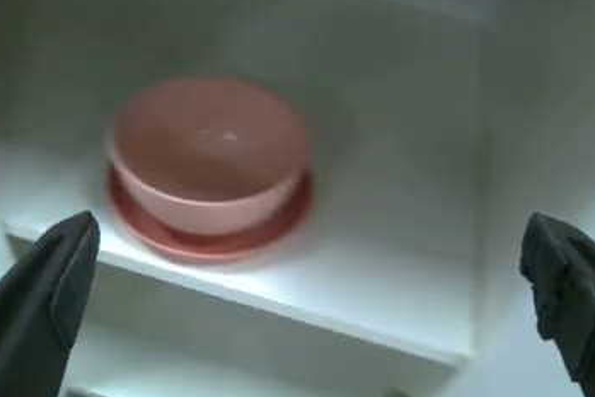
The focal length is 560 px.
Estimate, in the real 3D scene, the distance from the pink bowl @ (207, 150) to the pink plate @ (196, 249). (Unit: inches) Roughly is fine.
Roughly 3 inches
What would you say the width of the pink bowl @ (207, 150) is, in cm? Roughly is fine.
Roughly 14 centimetres
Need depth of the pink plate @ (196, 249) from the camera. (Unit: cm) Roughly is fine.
Roughly 40 centimetres
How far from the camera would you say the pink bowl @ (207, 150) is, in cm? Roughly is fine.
Roughly 44 centimetres
